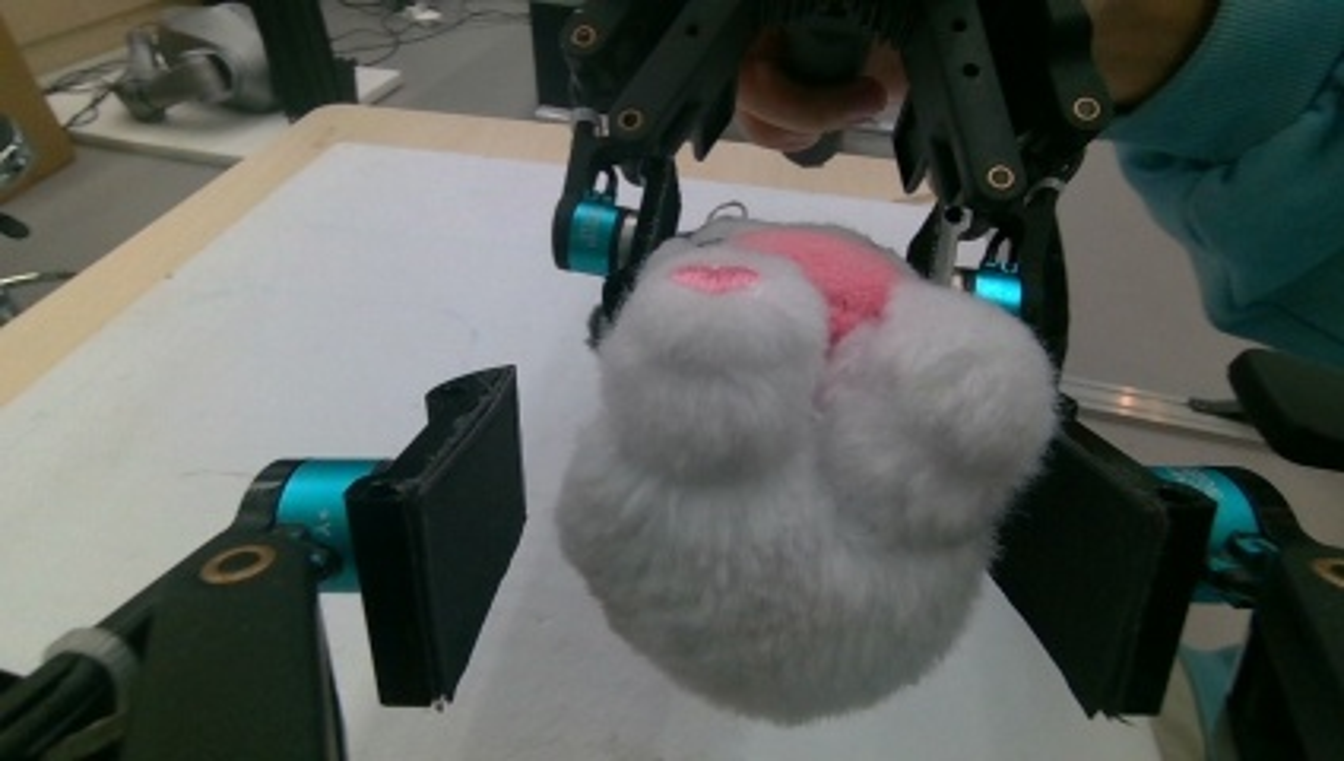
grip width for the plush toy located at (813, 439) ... 3.5cm.
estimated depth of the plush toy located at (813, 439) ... 5.3cm.
